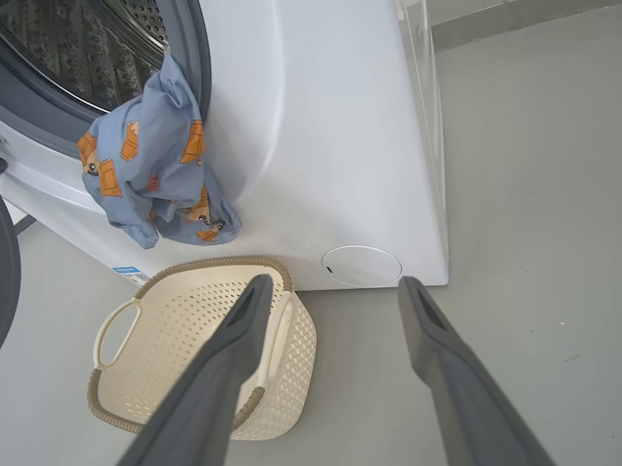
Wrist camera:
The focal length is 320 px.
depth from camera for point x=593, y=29 Point x=593, y=29 sits about 601 mm away.
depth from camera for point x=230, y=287 Point x=230, y=287 sits about 504 mm away.
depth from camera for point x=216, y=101 Point x=216, y=101 sits about 280 mm away.
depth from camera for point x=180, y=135 Point x=180, y=135 sits about 278 mm away.
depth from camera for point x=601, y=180 Point x=601, y=180 sits about 422 mm away.
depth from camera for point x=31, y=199 Point x=31, y=199 sits about 454 mm away.
